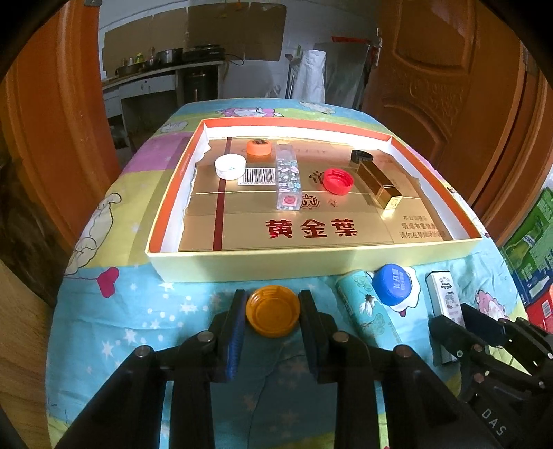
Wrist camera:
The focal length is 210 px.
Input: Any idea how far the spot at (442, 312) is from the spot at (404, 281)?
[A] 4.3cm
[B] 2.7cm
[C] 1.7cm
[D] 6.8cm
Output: A
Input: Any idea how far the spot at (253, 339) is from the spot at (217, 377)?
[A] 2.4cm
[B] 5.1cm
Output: B
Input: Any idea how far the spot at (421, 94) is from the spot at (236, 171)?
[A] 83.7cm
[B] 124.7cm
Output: A
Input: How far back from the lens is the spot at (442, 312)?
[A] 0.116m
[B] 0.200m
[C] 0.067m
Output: A
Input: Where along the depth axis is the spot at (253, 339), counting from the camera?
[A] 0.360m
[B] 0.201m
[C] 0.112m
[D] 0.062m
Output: C
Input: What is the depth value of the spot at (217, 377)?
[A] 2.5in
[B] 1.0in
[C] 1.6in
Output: A
